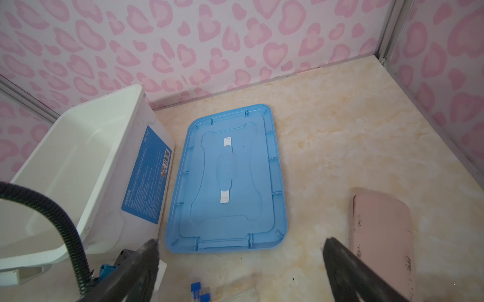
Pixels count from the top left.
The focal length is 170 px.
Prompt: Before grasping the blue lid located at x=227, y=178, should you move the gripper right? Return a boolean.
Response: False

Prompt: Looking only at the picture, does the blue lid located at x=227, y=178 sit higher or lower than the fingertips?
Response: Higher

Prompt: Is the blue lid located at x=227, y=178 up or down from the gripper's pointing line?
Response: down

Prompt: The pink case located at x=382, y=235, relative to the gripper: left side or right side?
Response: right

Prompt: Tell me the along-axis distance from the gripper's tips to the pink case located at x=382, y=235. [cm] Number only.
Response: 9.7

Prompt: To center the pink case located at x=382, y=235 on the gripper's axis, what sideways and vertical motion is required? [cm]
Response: right: 19.9 / down: 11.6

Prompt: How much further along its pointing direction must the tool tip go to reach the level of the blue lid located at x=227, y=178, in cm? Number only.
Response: 25.5

